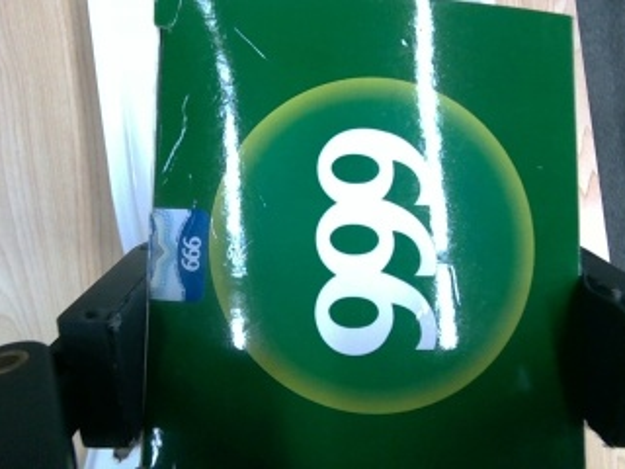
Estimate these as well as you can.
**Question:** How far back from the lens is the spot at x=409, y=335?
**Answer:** Estimated at 76 millimeters.

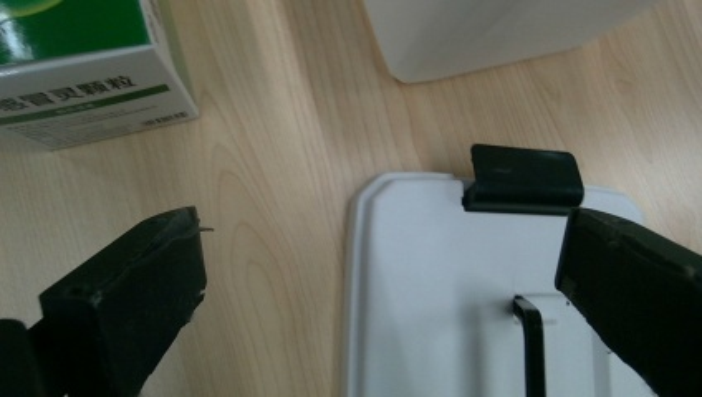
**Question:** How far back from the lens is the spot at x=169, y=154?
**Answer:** Estimated at 191 millimeters.

